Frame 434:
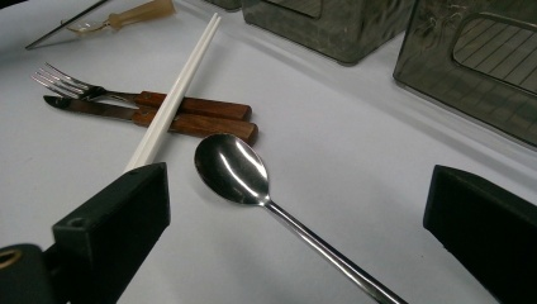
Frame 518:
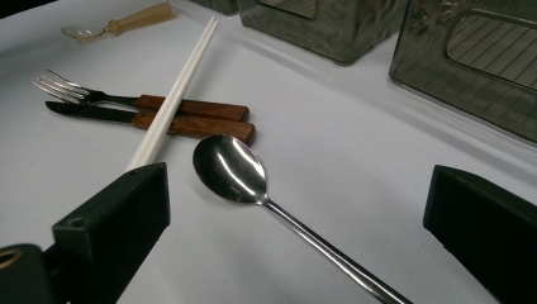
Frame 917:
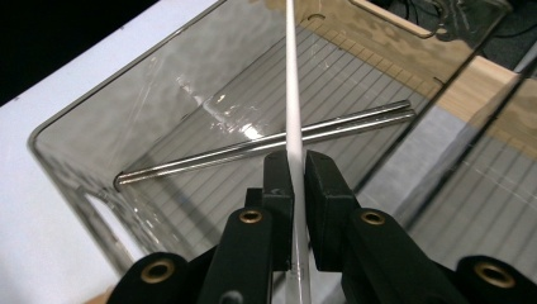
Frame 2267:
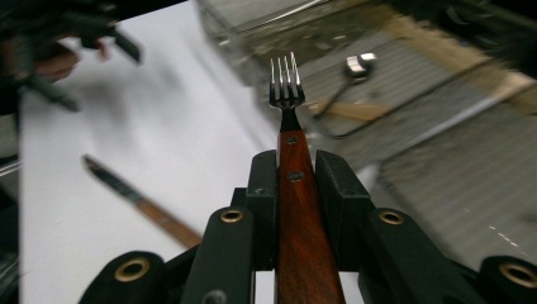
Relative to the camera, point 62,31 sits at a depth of 11.4 inches.
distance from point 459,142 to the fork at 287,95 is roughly 8.2 inches
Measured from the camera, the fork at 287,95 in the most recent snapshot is 7.1 inches away.
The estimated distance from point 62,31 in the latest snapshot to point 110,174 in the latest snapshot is 6.3 inches.
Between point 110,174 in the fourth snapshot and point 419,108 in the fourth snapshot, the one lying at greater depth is point 110,174 in the fourth snapshot.
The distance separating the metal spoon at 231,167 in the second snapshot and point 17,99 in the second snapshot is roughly 10.0 inches.
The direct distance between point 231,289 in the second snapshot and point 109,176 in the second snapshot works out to 4.6 inches.
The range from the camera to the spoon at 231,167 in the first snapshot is 6.3 inches.
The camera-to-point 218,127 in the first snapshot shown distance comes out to 7.3 inches.
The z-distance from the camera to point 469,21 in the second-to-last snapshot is 7.3 inches.
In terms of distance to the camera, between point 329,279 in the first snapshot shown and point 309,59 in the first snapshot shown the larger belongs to point 309,59 in the first snapshot shown.
